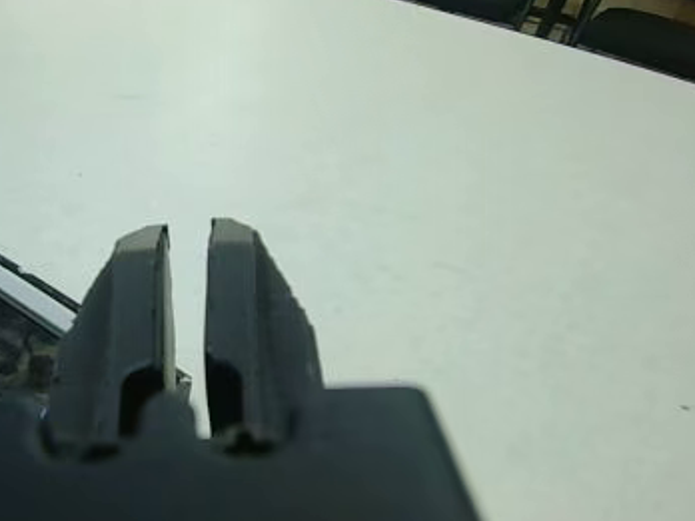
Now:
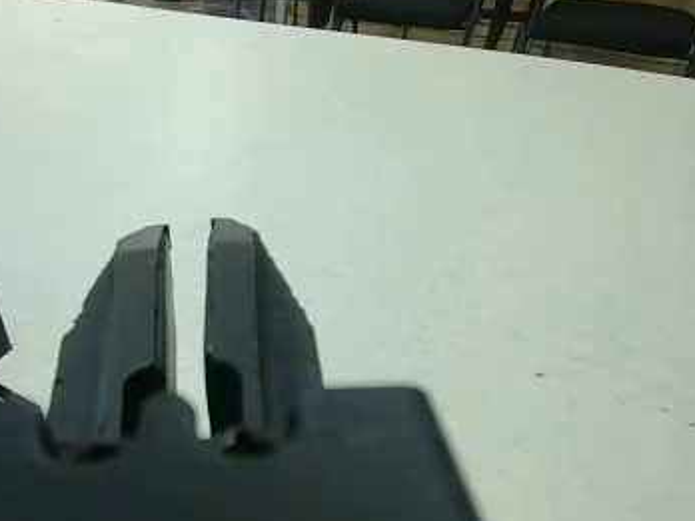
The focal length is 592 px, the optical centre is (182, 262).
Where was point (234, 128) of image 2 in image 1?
[335, 98]
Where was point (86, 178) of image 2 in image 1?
[183, 131]
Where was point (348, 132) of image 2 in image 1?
[457, 120]
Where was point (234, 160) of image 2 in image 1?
[340, 134]
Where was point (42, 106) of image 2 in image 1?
[125, 44]
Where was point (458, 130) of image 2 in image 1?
[573, 135]
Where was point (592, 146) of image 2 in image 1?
out of view
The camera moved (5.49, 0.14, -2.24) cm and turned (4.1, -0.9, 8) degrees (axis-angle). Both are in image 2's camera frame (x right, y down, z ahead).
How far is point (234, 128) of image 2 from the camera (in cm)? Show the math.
Same point in image 1: (335, 98)
Lens distortion: small
Without the rotation = (335, 98) rotated by (-4.1, 0.9, -8) degrees = (321, 122)
Parallax in x = 321 - 234 = 87 px
Pixels from centre = 321 - 182 = 139 px
Depth = (focal length * move right - pixels from centre * move ahead) / parallax = (592 * 5.49 - 139 * (-2.24)) / 87 = (3250.08 - (-311.36)) / 87 = 3561.44 / 87 = 40.9 cm
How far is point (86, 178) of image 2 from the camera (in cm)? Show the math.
Same point in image 1: (183, 131)
Lens distortion: small
Without the rotation = (183, 131) rotated by (-4.1, 0.9, -8) degrees = (177, 175)
Parallax in x = 177 - 86 = 91 px
Pixels from centre = 177 - 182 = -5 px
Depth = (focal length * move right - pixels from centre * move ahead) / parallax = (592 * 5.49 - (-5) * (-2.24)) / 91 = (3250.08 - 11.2) / 91 = 3238.88 / 91 = 35.6 cm
